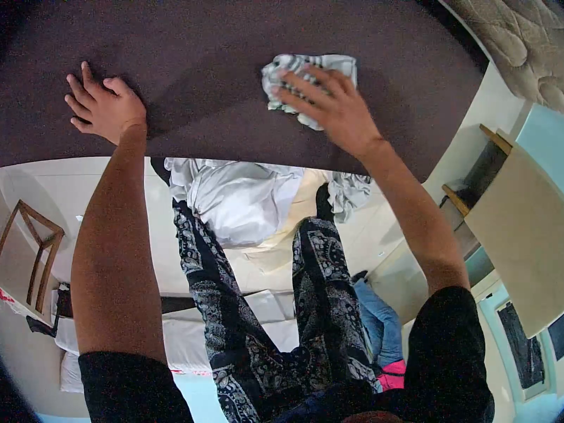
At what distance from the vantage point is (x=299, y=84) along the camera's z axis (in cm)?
26.8

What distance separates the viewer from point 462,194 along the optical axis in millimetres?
968

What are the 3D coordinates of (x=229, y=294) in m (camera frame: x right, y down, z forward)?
(-0.142, 0.221, 0.538)

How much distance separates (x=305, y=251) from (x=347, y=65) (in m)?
0.66

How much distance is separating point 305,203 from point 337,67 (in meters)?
0.55

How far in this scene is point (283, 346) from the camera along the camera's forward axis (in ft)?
4.36

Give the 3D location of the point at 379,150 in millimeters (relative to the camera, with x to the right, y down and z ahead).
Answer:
(144, -91, 290)

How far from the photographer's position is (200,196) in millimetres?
590

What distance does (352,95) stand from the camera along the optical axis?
0.27 m

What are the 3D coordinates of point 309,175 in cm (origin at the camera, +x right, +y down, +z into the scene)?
(8.7, -11.5, 68.0)

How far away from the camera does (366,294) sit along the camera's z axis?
149.3 cm

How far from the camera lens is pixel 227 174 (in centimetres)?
56.3

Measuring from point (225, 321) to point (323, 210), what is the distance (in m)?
0.60

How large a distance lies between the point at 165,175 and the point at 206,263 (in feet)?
0.98

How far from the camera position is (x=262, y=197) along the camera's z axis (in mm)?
591

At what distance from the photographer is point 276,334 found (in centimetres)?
133.4
